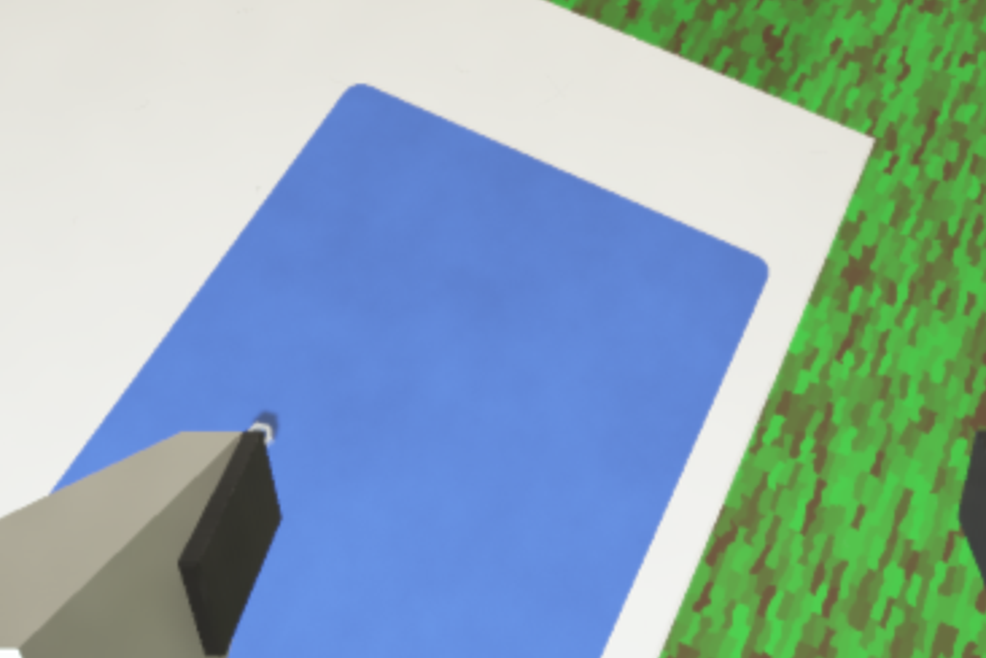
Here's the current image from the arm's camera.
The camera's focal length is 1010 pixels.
> How far in front of the tool tip does the surface at (4, 211) sit along the gripper's pointing direction, ignoring sideways offset?
12.5in
> Please say distance from gripper finger tip until the surface at (688, 125).
15.6in
> For the surface at (4, 211), what's the left/right correction for the gripper?
left by 11.0in
